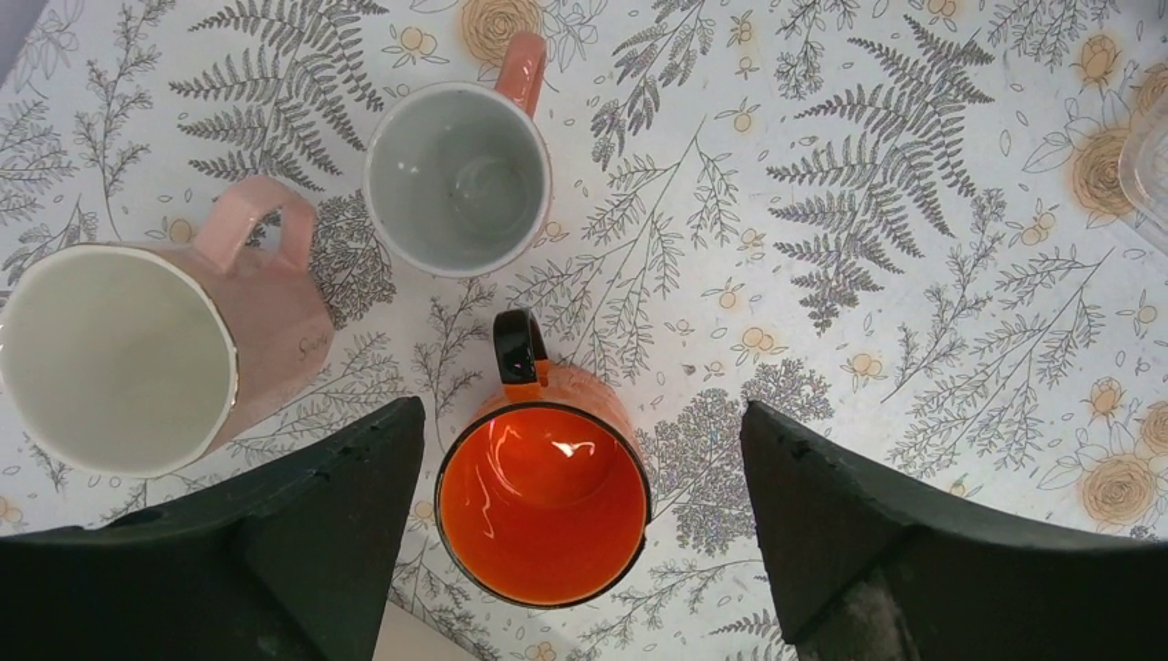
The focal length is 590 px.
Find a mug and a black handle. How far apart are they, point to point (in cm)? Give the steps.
Mug: pixel (168, 338), depth ≈ 22.6 cm
Black handle: pixel (521, 351), depth ≈ 23.8 cm
Offset across the image ≈ 13.5 cm
Depth offset = 23.8 - 22.6 = 1.2 cm
Total distance = √(offset across the image² + depth offset²) = √(13.5² + 1.2²) = 13.6 cm
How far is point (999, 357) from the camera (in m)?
0.312
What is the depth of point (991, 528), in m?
0.069
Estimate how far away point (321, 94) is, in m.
0.292
